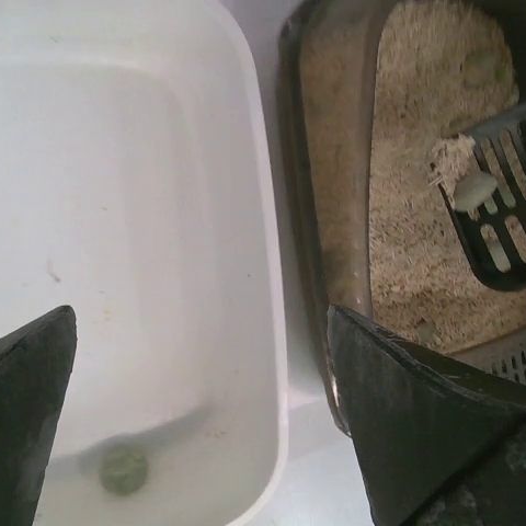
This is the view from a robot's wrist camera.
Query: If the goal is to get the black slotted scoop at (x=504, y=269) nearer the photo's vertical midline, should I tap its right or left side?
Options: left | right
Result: right
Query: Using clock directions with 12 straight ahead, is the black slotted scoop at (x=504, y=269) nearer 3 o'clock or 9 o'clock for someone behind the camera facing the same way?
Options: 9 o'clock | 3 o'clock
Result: 3 o'clock
